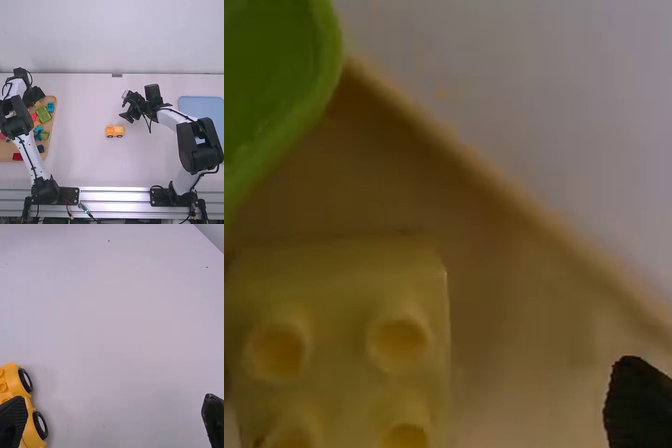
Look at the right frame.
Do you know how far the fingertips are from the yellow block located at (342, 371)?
approx 19mm
